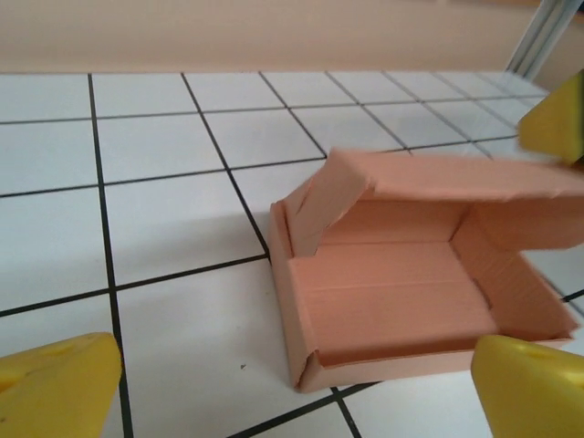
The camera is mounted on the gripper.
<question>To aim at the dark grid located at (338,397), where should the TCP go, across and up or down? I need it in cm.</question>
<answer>right by 2.3, down by 9.4</answer>
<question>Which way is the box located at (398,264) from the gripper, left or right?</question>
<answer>right</answer>
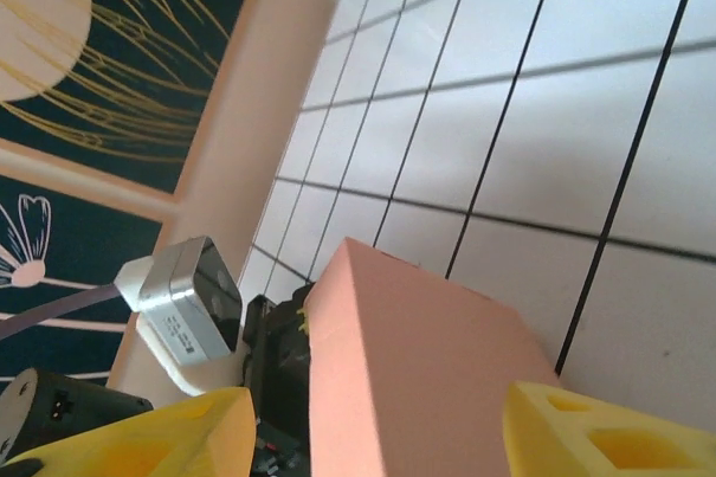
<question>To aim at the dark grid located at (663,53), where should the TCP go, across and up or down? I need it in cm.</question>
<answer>right by 14.8, up by 5.1</answer>
